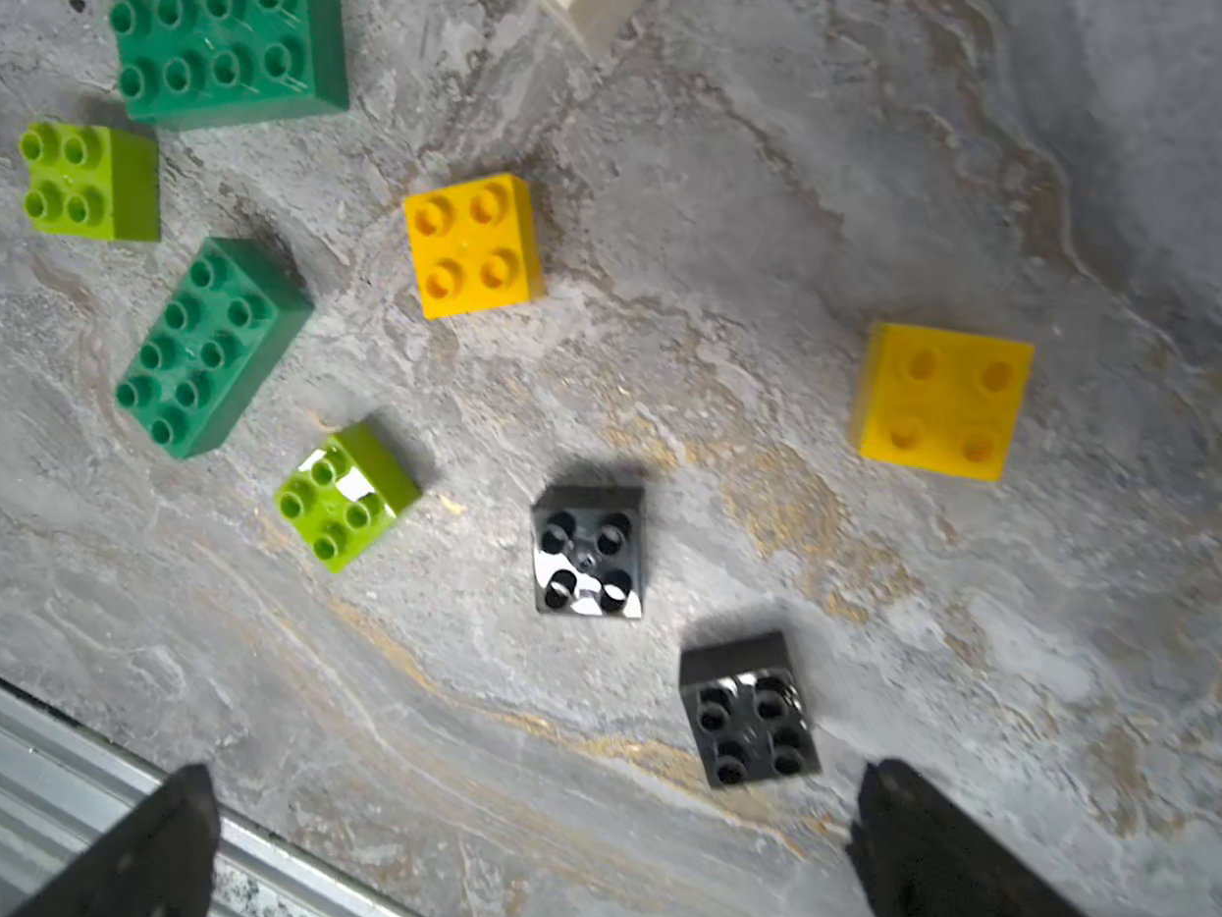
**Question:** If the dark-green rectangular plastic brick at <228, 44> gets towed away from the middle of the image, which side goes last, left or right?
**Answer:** right

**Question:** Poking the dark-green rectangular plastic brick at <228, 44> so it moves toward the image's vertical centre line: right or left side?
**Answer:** left

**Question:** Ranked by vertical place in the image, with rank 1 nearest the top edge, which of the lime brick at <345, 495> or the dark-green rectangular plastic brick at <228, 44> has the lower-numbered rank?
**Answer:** the dark-green rectangular plastic brick

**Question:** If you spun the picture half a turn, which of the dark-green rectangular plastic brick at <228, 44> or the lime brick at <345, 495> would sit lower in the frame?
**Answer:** the dark-green rectangular plastic brick

